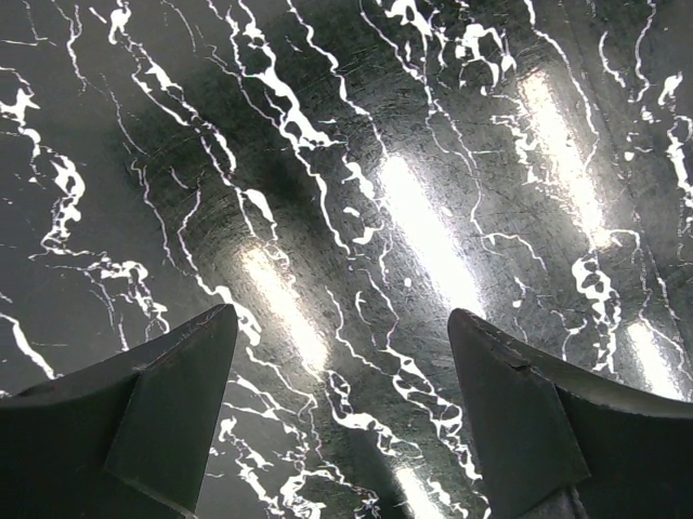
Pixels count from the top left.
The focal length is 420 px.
Estimate the true distance between the point at (118, 103) and the marbled table at (357, 196). Use cm. Leave out the unit.
Answer: 16.7
Estimate the true distance between the point at (501, 276) and the point at (387, 281). Use cm. Leave out the unit.
Answer: 9.0
Estimate the true distance between the point at (364, 184) and the point at (659, 25). Use cm. Leave out the unit.
Answer: 23.2
Estimate the true distance between the point at (390, 79) and the point at (80, 127). Use cm. Leave out the unit.
Answer: 20.5
Determine whether the point at (659, 25) is located at a distance greater than 40 centimetres from the camera. Answer yes or no.
Answer: No.
Work out how far the point at (501, 276) is from the camera's viewpoint. Use cm. Leave out the unit.
Answer: 32.4
distance from camera to the point at (390, 79) in cm? Leave out the unit.
Answer: 28.2
Along the viewing direction, how far away is the marbled table at (357, 196) in cm? Leave out the unit.
Answer: 29.8
